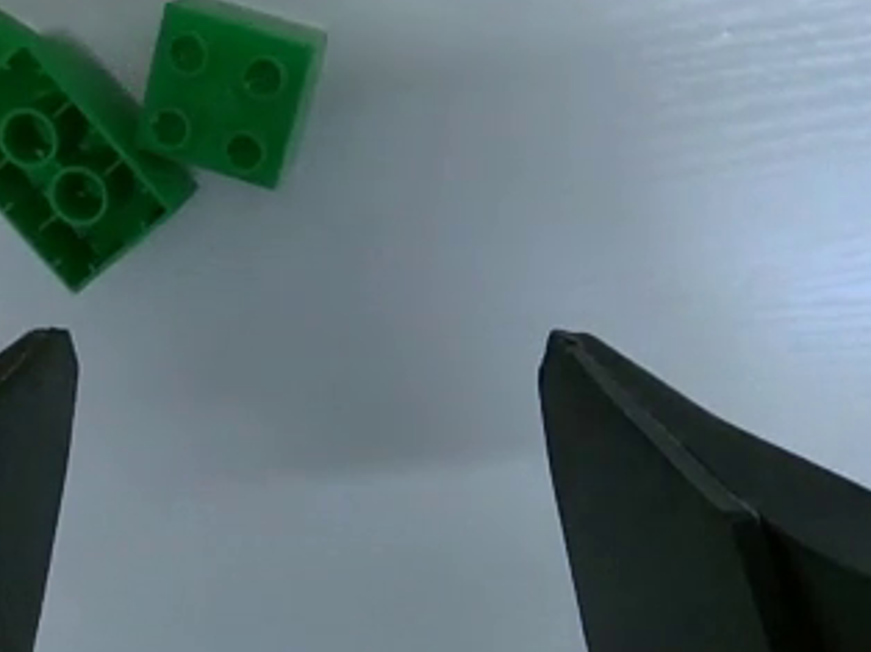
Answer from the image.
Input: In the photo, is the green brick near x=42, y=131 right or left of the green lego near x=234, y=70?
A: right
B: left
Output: B
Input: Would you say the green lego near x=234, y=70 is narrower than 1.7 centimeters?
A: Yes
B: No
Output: B
